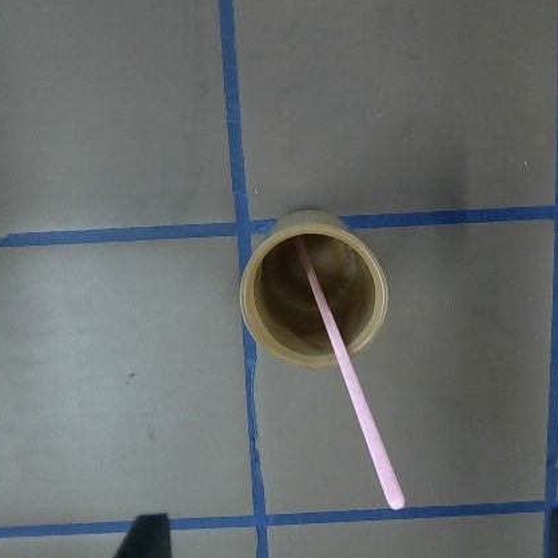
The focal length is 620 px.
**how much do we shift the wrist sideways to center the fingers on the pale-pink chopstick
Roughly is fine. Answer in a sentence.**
I'd say 20 millimetres to the right.

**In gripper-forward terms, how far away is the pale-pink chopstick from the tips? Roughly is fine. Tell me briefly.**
Close to 104 millimetres.

